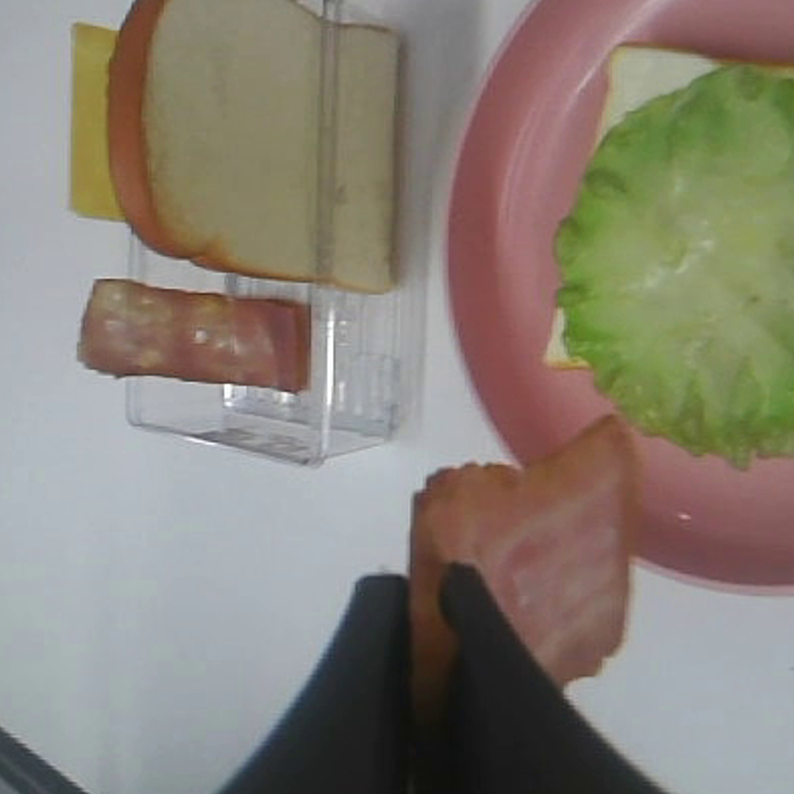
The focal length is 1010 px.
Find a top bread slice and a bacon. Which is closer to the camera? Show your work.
Top bread slice: pixel (219, 55), depth ≈ 33.0 cm
Bacon: pixel (219, 338), depth ≈ 46.4 cm
Compare the depths: 33.0 < 46.4
Answer: top bread slice
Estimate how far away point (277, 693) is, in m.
0.480
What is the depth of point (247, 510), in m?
0.493
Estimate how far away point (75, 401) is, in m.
0.605
